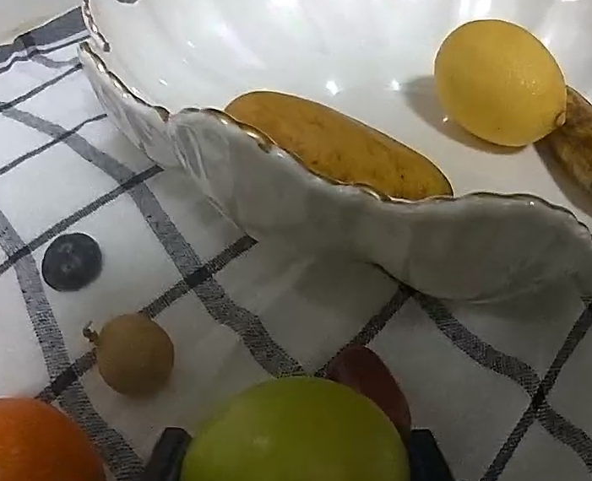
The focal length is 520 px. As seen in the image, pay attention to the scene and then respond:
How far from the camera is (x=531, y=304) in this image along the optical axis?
0.17 m

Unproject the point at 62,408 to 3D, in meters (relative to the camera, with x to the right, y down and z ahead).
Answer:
(-0.068, 0.047, 0.135)

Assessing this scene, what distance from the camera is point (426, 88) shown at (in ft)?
0.86

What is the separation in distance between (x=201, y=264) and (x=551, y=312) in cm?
12.4

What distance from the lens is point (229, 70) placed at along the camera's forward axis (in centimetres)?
24.8

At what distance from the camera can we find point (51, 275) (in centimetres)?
16.3

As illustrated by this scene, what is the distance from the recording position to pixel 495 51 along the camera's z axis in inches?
7.60

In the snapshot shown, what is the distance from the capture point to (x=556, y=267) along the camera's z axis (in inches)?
4.23

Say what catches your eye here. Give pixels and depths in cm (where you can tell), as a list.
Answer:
- brown longan (136, 353): 13.1 cm
- lemon (502, 83): 19.2 cm
- mango (345, 146): 14.6 cm
- white scalloped bowl (472, 260): 11.0 cm
- blueberry (73, 260): 16.3 cm
- red fruit (371, 382)

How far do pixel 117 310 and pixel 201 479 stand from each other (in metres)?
0.09

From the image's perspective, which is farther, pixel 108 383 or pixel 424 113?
pixel 424 113

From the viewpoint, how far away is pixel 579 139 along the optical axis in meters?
0.20

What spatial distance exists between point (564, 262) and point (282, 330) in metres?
0.09

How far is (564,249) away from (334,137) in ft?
0.24

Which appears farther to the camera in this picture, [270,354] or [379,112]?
[379,112]

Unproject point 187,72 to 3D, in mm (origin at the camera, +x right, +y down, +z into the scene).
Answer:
(-49, -78, 227)

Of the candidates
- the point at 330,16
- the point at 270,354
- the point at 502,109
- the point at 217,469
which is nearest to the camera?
the point at 217,469

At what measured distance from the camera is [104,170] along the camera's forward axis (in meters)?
0.21
